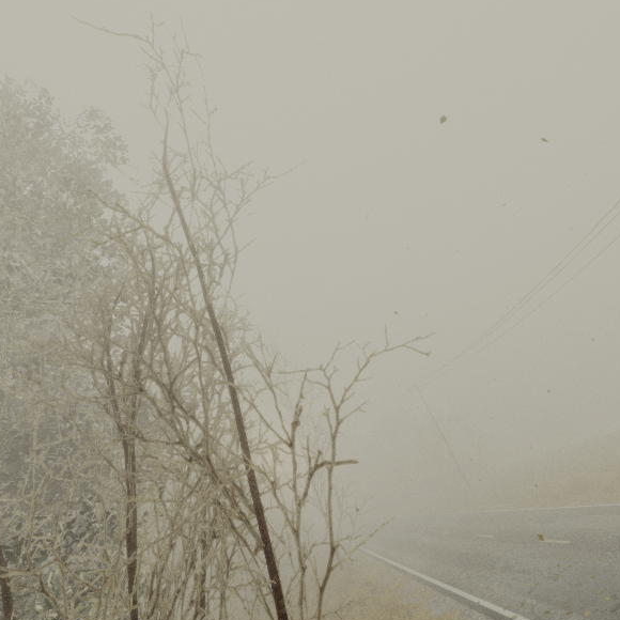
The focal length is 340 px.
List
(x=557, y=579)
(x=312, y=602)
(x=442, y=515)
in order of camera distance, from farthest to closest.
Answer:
(x=442, y=515) > (x=312, y=602) > (x=557, y=579)

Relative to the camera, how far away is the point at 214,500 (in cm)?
406

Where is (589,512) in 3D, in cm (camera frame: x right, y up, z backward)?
(1074, -780, -1290)

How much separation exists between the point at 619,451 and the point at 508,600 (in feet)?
65.1

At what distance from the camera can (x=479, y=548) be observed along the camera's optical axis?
14.0m

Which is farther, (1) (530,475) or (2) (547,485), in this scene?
(1) (530,475)

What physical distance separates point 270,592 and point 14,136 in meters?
11.2

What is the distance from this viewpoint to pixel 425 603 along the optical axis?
11516 mm

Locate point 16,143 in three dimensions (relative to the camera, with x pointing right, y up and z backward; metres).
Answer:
(-7.36, 4.16, -8.75)

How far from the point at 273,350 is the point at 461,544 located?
17.6 meters

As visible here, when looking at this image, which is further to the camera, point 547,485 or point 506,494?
point 506,494

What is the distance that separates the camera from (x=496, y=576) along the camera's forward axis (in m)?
10.6

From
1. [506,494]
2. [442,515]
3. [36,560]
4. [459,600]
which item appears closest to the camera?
[36,560]

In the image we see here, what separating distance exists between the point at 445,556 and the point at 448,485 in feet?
83.7

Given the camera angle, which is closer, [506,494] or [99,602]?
[99,602]

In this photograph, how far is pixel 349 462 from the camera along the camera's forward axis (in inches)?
110

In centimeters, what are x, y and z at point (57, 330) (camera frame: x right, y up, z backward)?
(-649, -55, -892)

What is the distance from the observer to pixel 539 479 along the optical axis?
23.2 metres

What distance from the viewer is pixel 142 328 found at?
4.97 meters

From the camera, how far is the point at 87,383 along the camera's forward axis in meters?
12.7

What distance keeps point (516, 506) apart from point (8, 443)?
24628mm

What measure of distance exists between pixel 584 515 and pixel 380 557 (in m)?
13.1

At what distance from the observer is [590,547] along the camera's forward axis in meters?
9.60
